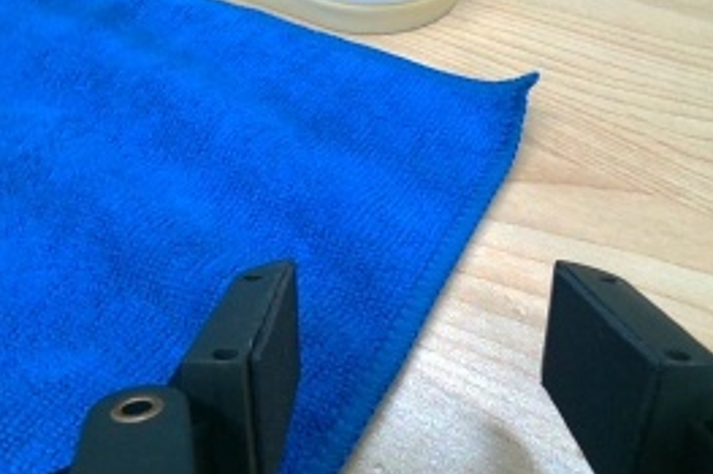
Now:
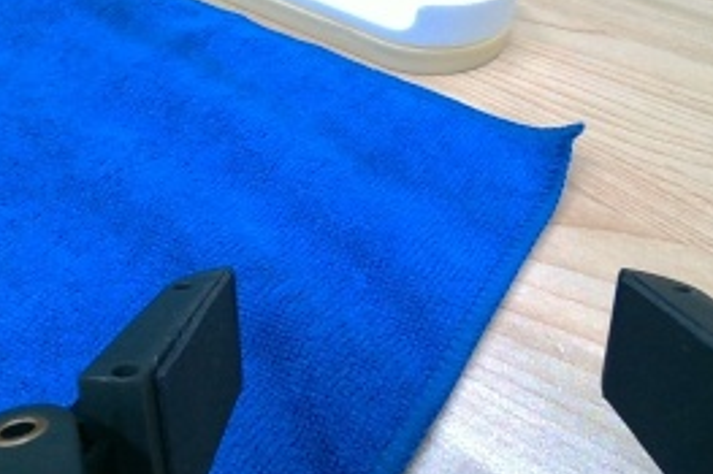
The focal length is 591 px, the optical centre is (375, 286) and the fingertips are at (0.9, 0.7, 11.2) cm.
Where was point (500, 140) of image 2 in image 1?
[452, 97]
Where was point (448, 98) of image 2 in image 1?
[397, 57]
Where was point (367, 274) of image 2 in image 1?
[310, 244]
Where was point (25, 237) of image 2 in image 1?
out of view
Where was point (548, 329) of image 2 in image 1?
[508, 291]
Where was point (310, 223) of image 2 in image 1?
[248, 194]
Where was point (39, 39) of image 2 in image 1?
out of view
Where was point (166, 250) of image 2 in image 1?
[90, 231]
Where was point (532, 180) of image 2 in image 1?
[487, 136]
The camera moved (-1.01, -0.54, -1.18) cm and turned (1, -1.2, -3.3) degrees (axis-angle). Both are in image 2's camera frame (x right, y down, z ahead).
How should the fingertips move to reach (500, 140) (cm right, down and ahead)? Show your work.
In image 1: (452, 97)
Lens distortion: small
Corrected for the turn = (452, 97) rotated by (-1, 1.2, 3.3) degrees = (475, 113)
Parallax in y = 113 - 140 = -27 px
Pixels from centre = 113 - 286 = -173 px
Depth = (focal length * move down - pixels from centre * move ahead) / parallax = (591 * (-0.54) - (-173) * (-1.18)) / (-27) = (-319.14 - 204.14) / (-27) = -523.28 / (-27) = 19.4 cm
Right of the camera = (x - centre x) * depth / focal length = (500 - 375) * 19.4 / 591 = 4.1 cm
Down from the camera = (y - centre y) * depth / focal length = (140 - 286) * 19.4 / 591 = -4.8 cm
Offset = (right, down, depth) - fingertips = (4.1, -4.8, 19.4) - (0.9, 0.7, 11.2) = (3.2, -5.5, 8.2) cm
Between the fingers? no
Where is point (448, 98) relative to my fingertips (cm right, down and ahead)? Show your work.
In image 1: (397, 57)
Lens distortion: small
Corrected for the turn = (397, 57) rotated by (-1, 1.2, 3.3) degrees = (422, 70)
Parallax in y = 70 - 98 = -28 px
Pixels from centre = 70 - 286 = -216 px
Depth = (focal length * move down - pixels from centre * move ahead) / parallax = (591 * (-0.54) - (-216) * (-1.18)) / (-28) = (-319.14 - 254.88) / (-28) = -574.02 / (-28) = 20.5 cm
Right of the camera = (x - centre x) * depth / focal length = (448 - 375) * 20.5 / 591 = 2.5 cm
Down from the camera = (y - centre y) * depth / focal length = (98 - 286) * 20.5 / 591 = -6.5 cm
Offset = (right, down, depth) - fingertips = (2.5, -6.5, 20.5) - (0.9, 0.7, 11.2) = (1.6, -7.2, 9.3) cm
Between the fingers? no
